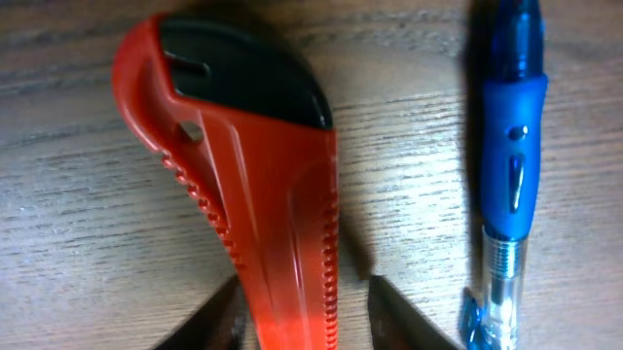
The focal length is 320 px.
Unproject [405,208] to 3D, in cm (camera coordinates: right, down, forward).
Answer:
(2.6, 0.9, 8.6)

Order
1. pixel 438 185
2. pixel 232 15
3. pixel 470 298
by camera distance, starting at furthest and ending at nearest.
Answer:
pixel 470 298, pixel 438 185, pixel 232 15

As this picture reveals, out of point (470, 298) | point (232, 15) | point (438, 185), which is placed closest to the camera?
point (232, 15)

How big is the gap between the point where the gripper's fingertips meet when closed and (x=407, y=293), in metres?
0.03

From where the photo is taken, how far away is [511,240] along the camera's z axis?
79mm

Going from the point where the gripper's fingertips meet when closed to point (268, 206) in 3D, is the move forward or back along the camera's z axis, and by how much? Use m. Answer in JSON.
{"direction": "back", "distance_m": 0.026}

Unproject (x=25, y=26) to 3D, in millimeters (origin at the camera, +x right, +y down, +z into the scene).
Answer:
(-55, -28, 61)

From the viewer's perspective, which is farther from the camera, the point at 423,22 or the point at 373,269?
the point at 373,269

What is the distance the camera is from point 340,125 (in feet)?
0.24

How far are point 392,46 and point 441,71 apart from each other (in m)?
0.01

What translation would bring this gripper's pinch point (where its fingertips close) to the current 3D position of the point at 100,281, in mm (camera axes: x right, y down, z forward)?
(-63, -2, 1)

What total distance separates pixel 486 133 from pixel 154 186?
0.08m

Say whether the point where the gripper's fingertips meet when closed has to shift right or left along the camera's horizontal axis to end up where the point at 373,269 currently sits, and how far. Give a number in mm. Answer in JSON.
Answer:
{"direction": "right", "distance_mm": 20}

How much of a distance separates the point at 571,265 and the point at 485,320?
0.03m

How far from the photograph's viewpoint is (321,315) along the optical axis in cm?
8.8

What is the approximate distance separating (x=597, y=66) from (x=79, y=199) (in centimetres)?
12.7

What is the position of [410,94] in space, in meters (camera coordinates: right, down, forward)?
(0.023, -0.018, 0.070)

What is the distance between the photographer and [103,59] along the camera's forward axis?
0.06 m

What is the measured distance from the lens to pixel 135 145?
2.90 inches

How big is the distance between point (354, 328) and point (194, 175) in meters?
0.08

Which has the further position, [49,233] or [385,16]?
[49,233]

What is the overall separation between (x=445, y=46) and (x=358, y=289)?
7.4 centimetres

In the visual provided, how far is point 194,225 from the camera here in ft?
0.28

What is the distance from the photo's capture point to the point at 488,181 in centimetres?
7.4

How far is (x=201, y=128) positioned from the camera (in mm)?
61

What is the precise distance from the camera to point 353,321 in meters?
0.11

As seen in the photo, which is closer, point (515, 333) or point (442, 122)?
point (442, 122)
